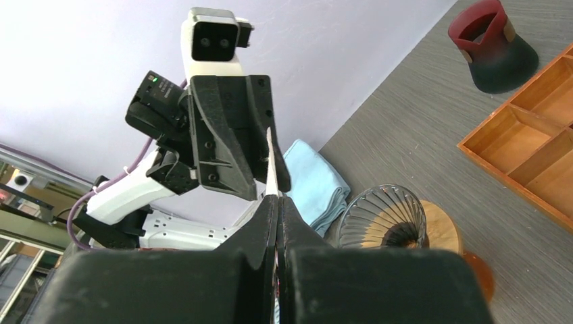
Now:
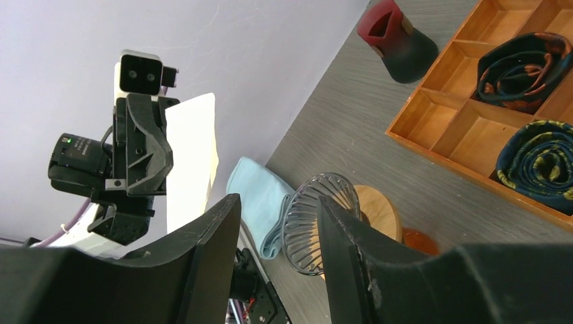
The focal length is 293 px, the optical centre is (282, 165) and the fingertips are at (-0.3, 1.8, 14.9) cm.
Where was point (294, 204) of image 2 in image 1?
[354, 207]
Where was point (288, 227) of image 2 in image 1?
[345, 228]
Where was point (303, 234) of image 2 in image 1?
[357, 237]
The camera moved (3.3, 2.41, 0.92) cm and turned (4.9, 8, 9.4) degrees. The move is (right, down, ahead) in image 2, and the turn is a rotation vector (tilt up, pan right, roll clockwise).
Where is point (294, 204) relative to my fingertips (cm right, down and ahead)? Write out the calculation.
In image 1: (354, 207)
Lens distortion: small
Without the rotation = (354, 207) rotated by (-4.9, -8, -9.4) degrees = (320, 222)
Shift in x = 320 - 294 = 26 px
Pixels from centre = 320 - 282 = 38 px
Depth = (focal length * move right - pixels from centre * move ahead) / shift = (293 * 3.3 - 38 * 0.92) / 26 = (966.9 - 34.96) / 26 = 931.94 / 26 = 35.8 cm
Right of the camera = (x - centre x) * depth / focal length = (294 - 282) * 35.8 / 293 = 1.5 cm
Down from the camera = (y - centre y) * depth / focal length = (204 - 165) * 35.8 / 293 = 4.8 cm
From the fingertips = (right, down, depth) - fingertips = (1.5, 4.8, 35.8) - (-0.3, 1.8, 14.9) = (1.8, 3.0, 20.9) cm
If I closed now, would that point be between the fingertips? no
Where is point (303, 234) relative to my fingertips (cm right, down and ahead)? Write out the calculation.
In image 1: (357, 237)
Lens distortion: small
Without the rotation = (357, 237) rotated by (-4.9, -8, -9.4) degrees = (329, 252)
Shift in x = 329 - 303 = 26 px
Pixels from centre = 329 - 282 = 47 px
Depth = (focal length * move right - pixels from centre * move ahead) / shift = (293 * 3.3 - 47 * 0.92) / 26 = (966.9 - 43.24) / 26 = 923.66 / 26 = 35.5 cm
Right of the camera = (x - centre x) * depth / focal length = (303 - 282) * 35.5 / 293 = 2.5 cm
Down from the camera = (y - centre y) * depth / focal length = (234 - 165) * 35.5 / 293 = 8.4 cm
From the fingertips = (right, down, depth) - fingertips = (2.5, 8.4, 35.5) - (-0.3, 1.8, 14.9) = (2.8, 6.6, 20.6) cm
If I closed now, would that point be between the fingertips? no
